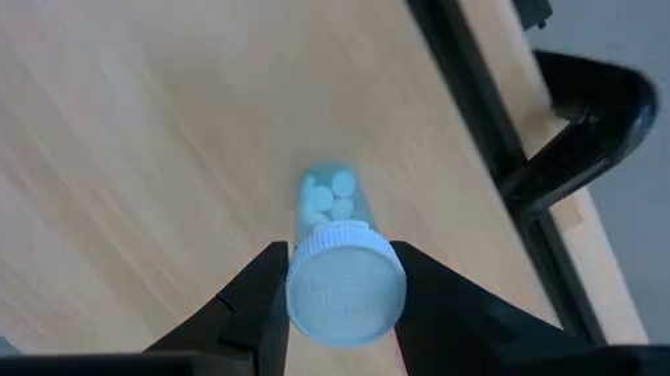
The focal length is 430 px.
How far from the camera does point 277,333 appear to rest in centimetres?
7.8

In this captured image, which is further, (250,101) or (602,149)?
(602,149)

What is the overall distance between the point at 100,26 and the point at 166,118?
3.3 centimetres

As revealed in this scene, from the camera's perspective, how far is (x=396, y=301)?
0.293ft

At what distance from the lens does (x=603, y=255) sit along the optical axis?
229 mm

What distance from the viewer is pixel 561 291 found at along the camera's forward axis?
21.2 cm

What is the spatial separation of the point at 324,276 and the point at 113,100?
9.7 cm

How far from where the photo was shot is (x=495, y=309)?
7.0 cm

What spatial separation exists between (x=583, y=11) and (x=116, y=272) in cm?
113.4

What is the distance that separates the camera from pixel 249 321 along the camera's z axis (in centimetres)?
6.6

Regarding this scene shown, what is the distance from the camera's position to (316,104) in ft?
0.466

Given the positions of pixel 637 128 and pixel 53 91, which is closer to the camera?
pixel 53 91

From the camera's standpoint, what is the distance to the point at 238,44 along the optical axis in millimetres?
133

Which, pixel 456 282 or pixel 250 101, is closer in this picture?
pixel 456 282

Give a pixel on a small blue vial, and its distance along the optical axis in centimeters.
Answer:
(329, 197), 13.7 centimeters

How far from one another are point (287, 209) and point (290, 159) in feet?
0.062

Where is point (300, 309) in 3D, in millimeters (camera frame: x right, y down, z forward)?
(-7, 25, 88)

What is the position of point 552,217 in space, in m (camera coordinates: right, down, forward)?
(0.098, 0.013, 0.198)
